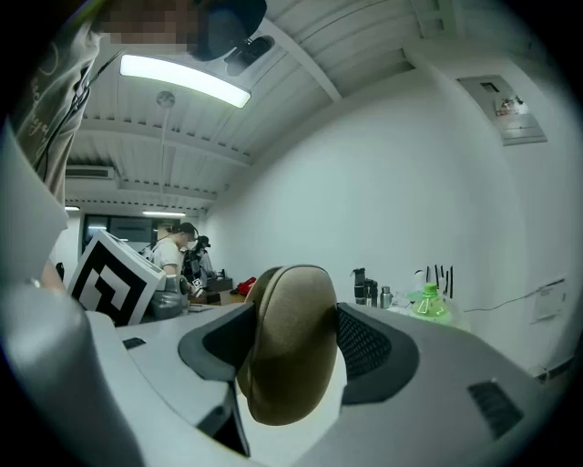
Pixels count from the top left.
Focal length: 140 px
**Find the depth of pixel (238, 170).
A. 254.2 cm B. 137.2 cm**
A. 254.2 cm

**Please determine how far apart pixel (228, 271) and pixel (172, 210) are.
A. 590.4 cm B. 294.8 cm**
B. 294.8 cm

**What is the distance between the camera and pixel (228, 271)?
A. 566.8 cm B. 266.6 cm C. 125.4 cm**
B. 266.6 cm

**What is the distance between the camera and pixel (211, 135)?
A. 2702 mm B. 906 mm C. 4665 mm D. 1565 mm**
D. 1565 mm

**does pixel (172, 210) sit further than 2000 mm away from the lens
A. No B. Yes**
B. Yes

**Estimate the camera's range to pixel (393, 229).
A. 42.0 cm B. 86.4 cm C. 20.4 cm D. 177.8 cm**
B. 86.4 cm

